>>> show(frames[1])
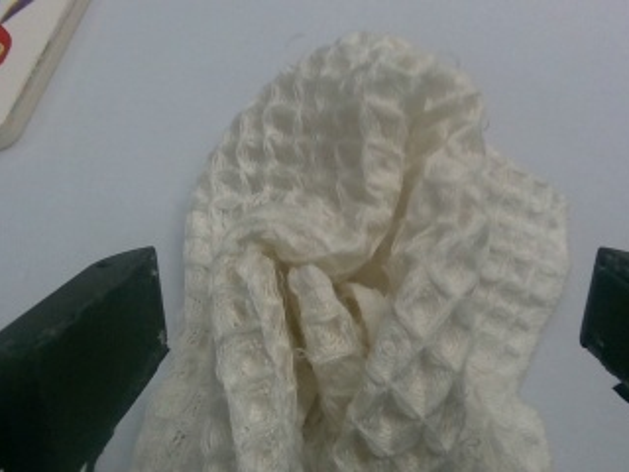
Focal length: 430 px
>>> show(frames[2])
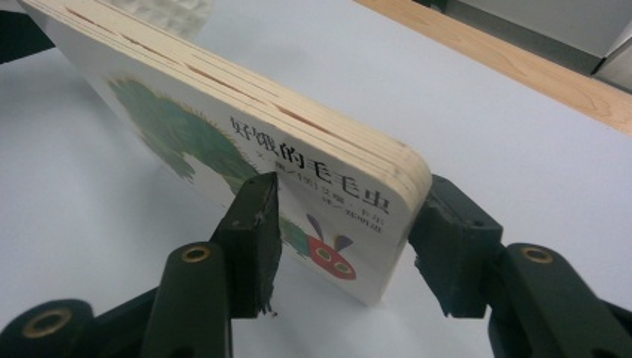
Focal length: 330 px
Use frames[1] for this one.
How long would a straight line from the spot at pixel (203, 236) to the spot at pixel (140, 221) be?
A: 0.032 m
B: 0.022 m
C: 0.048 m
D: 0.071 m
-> A
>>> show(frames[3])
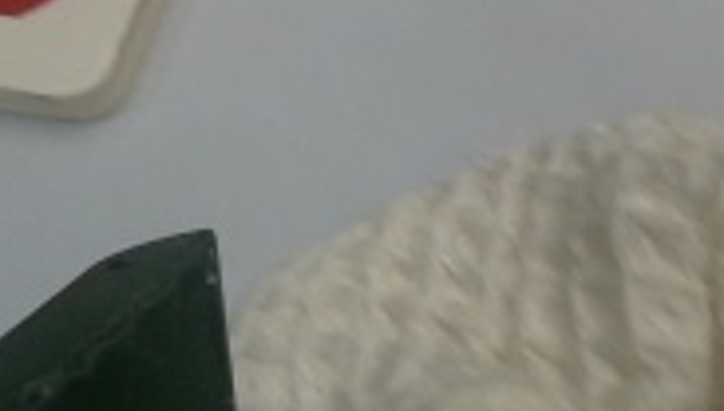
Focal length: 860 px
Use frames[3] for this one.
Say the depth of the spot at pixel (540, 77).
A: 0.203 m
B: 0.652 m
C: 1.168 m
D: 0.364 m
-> A
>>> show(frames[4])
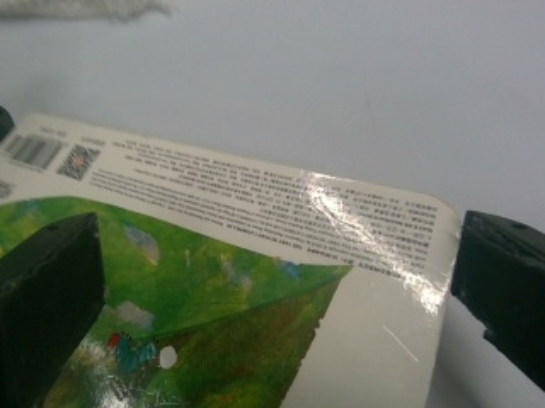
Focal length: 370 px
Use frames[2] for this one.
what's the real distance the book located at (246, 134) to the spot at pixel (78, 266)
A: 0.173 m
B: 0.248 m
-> A
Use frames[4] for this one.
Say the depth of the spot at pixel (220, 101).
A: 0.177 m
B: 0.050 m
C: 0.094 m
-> A
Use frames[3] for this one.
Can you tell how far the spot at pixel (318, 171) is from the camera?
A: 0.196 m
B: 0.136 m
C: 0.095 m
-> A
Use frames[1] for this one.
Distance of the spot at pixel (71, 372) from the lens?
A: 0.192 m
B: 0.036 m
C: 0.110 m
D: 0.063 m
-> D
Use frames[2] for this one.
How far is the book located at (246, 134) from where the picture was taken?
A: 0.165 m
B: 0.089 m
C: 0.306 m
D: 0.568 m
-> B
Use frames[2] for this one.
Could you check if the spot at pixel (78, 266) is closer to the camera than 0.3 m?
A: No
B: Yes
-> B
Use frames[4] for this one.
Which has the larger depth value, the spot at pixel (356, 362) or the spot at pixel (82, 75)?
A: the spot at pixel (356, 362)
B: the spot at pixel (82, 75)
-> B
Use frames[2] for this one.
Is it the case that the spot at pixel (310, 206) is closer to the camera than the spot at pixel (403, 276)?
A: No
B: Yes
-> B
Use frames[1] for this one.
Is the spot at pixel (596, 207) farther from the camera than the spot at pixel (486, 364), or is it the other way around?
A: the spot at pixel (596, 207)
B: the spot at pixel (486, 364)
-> A
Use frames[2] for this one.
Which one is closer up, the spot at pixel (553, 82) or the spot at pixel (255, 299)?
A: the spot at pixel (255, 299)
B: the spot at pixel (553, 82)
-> A
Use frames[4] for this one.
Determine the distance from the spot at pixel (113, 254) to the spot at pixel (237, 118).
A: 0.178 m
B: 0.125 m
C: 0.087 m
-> C
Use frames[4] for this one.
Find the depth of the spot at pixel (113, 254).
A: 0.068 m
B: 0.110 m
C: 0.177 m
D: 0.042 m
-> B
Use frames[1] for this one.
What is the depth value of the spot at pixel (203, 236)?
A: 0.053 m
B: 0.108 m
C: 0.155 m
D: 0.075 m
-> C
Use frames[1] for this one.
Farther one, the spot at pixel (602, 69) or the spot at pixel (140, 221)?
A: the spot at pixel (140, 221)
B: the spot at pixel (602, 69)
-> B
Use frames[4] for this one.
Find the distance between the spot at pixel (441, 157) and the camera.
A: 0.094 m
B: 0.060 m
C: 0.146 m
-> C
